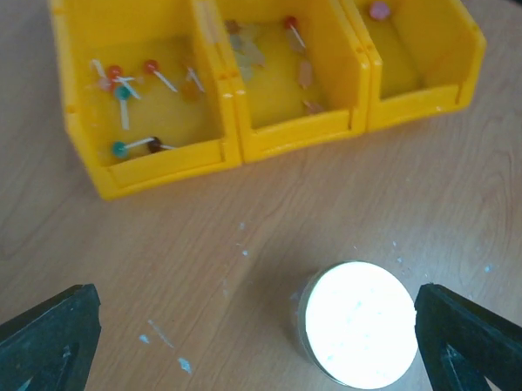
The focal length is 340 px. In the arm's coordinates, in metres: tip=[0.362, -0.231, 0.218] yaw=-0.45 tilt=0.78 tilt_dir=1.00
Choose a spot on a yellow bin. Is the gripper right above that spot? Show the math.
Yellow bin: pixel (425, 51)
Going straight down, the gripper lands at: (230, 304)
Offset right in the picture ≈ 0.204 m
Offset up in the picture ≈ 0.256 m
Picture right, in the arm's axes = (cos(yaw), sin(yaw)) = (cos(-0.45), sin(-0.45)) = (0.900, -0.435)
Picture up, in the arm's axes = (-sin(yaw), cos(yaw)) = (0.435, 0.900)
Move = offset right × picture right + offset up × picture up = 0.204 × (0.900, -0.435) + 0.256 × (0.435, 0.900) = (0.295, 0.142) m
New position = tip + move = (0.362, -0.231) + (0.295, 0.142) = (0.657, -0.089) m
Distance to move = √(0.295² + 0.142²) = 0.327 m
Lined up (within 0.02 m)? 0.327 ≥ 0.02, so no
